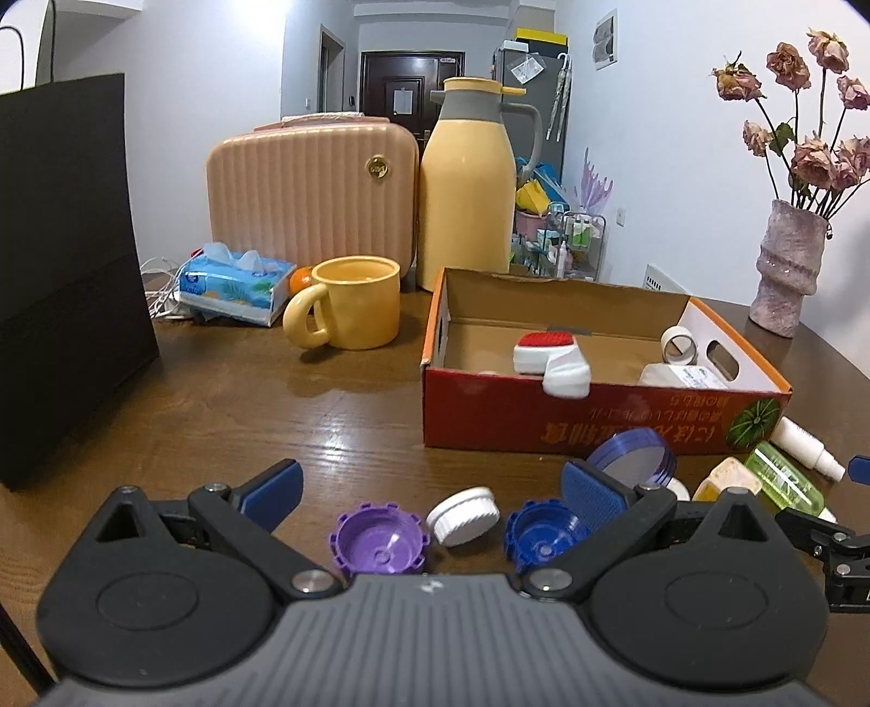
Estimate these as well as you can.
**Question:** Working up from the photo's lower edge, would the white ribbed plastic cap @ (464, 514) be met sooner than the yellow thermos jug?
A) yes
B) no
**Answer:** A)

**Question:** To swap the purple notched plastic cap @ (379, 545) and the dark blue notched plastic cap @ (540, 538), which way should someone at the camera slide the purple notched plastic cap @ (379, 545), left or right?
A) right
B) left
**Answer:** A)

**Question:** In a depth map where nearer surfaces are rendered brighter, which of the purple notched plastic cap @ (379, 545) or the yellow thermos jug would appear darker?
A) the purple notched plastic cap
B) the yellow thermos jug
**Answer:** B)

**Question:** To fill a windowsill from end to end, which would you need a greater number of, the white ribbed plastic cap @ (464, 514) or the yellow ceramic mug?
A) the white ribbed plastic cap
B) the yellow ceramic mug
**Answer:** A)

**Question:** If the dark blue notched plastic cap @ (540, 538) and the purple notched plastic cap @ (379, 545) are sorted by x with reverse=False, which ends up last, the purple notched plastic cap @ (379, 545) or the dark blue notched plastic cap @ (540, 538)?
A) the dark blue notched plastic cap
B) the purple notched plastic cap
**Answer:** A)

**Question:** If a lamp at the camera lit two equally pale objects, which would get less light, the yellow thermos jug or the white ribbed plastic cap @ (464, 514)?
A) the yellow thermos jug
B) the white ribbed plastic cap
**Answer:** A)

